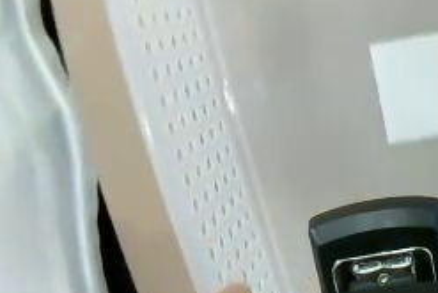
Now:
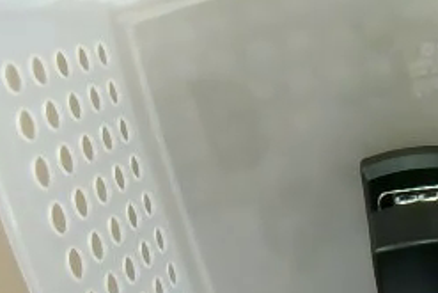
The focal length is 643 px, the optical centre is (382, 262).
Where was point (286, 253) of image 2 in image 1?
[276, 27]
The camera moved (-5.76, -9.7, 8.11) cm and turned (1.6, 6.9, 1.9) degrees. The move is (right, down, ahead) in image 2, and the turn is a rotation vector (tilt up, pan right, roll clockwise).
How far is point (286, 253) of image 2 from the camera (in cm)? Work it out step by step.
Same point in image 1: (276, 27)
Lens distortion: too large to triangulate
Depth ≈ 20.0 cm
